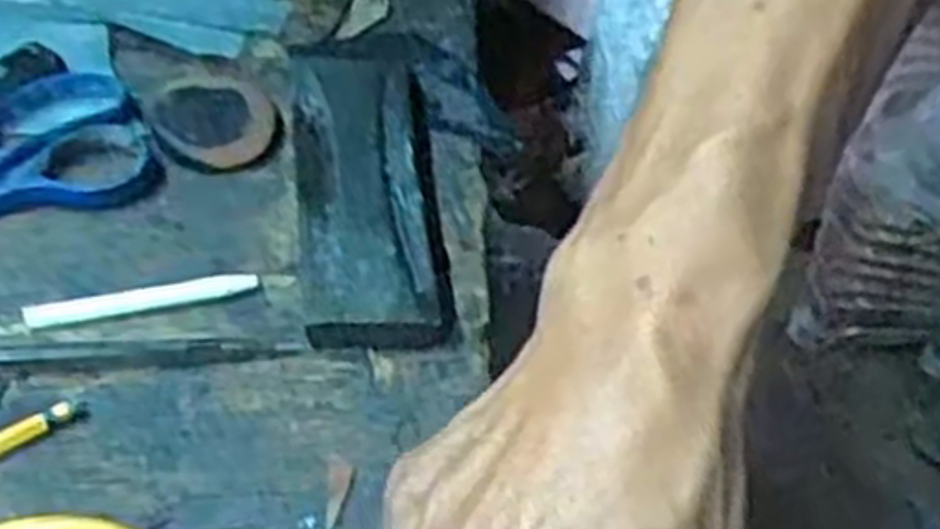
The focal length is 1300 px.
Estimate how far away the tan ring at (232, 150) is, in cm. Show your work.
Opposite edges: (147, 119), (280, 119)
Real size parallel to the image plane ≈ 5.7 cm
Size in the image = 280 − 147 = 133 px
Depth = focal length × real size / size in the image = 1300 × 5.7 / 133 = 55.7 cm
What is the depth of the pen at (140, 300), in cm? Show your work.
Opposite edges: (22, 320), (259, 281)
Real size parallel to the image plane ≈ 9.2 cm
Size in the image = √((259 − 22)² + (320 − 281)²) = 240 px
Depth = focal length × real size / size in the image = 1300 × 9.2 / 240 = 49.8 cm
